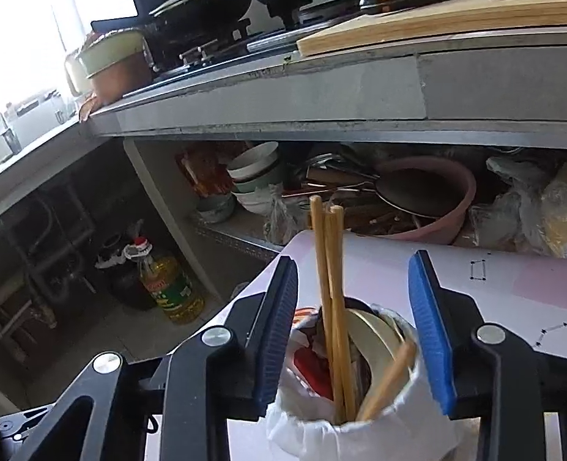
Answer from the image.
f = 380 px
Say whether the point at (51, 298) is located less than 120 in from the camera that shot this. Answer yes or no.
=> yes
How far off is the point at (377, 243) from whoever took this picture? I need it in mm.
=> about 541 mm
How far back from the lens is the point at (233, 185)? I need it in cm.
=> about 106.2 cm
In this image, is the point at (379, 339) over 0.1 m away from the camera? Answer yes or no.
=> yes
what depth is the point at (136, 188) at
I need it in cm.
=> about 169.9 cm
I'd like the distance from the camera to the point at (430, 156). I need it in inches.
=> about 28.7 in
